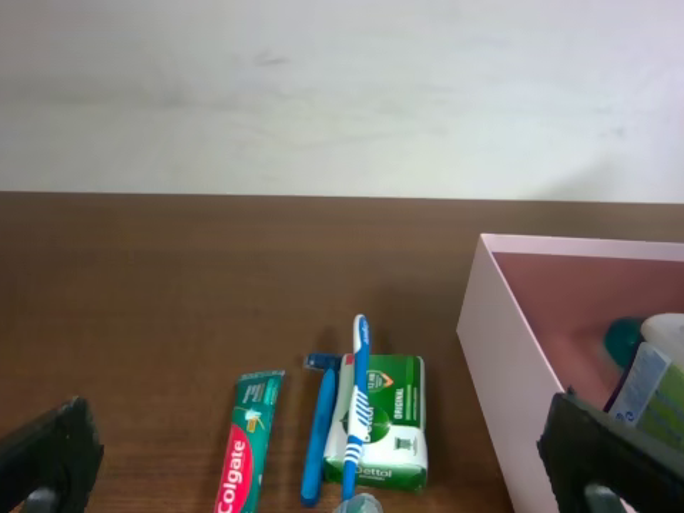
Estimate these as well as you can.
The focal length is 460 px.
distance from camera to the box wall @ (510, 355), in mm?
276 millimetres
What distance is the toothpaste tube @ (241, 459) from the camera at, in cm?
25 centimetres
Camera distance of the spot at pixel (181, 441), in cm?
28 centimetres
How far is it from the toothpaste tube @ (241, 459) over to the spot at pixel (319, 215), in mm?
362 millimetres
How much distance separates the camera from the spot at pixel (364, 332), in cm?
33 centimetres
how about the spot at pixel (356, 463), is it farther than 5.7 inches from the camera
Yes
